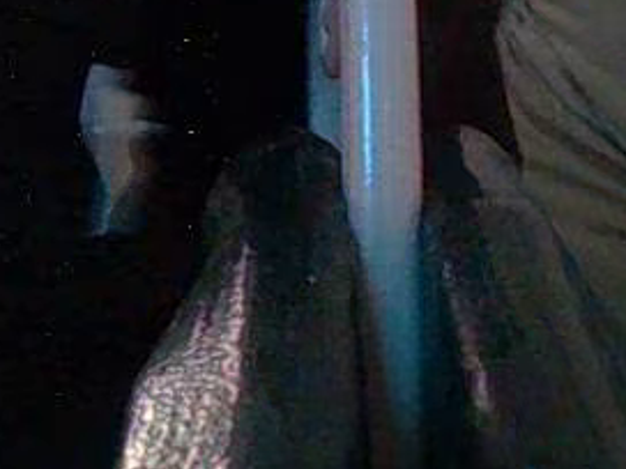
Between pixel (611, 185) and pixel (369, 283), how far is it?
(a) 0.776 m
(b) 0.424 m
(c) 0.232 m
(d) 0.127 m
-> (a) 0.776 m
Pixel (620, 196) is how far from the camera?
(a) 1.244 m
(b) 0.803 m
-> (b) 0.803 m
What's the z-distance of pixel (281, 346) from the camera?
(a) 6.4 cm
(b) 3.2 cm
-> (a) 6.4 cm
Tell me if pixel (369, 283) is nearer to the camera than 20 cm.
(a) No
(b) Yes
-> (b) Yes
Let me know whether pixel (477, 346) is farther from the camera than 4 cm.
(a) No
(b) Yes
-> (b) Yes
